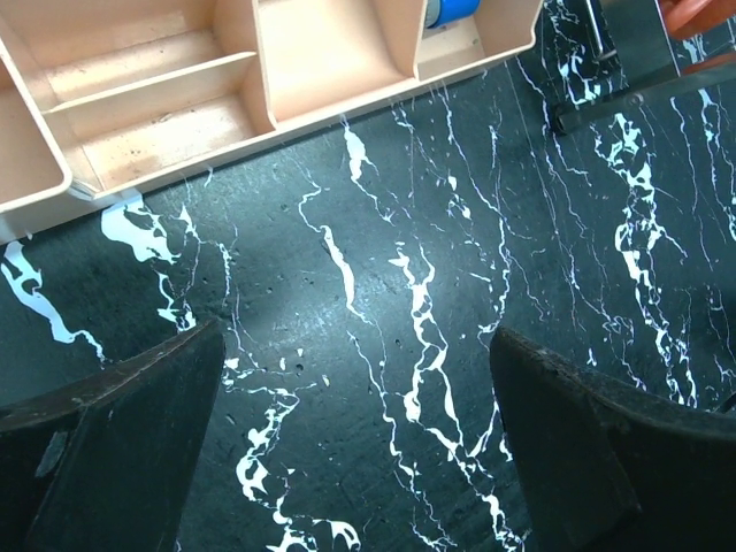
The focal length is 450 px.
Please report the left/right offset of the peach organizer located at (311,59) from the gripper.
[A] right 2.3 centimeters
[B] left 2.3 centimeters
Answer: B
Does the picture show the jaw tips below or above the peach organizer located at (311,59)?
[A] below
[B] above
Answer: A
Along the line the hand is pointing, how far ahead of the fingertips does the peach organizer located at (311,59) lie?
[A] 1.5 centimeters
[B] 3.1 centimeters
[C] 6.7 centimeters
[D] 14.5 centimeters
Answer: D
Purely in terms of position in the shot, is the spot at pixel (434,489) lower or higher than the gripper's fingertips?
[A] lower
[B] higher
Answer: A
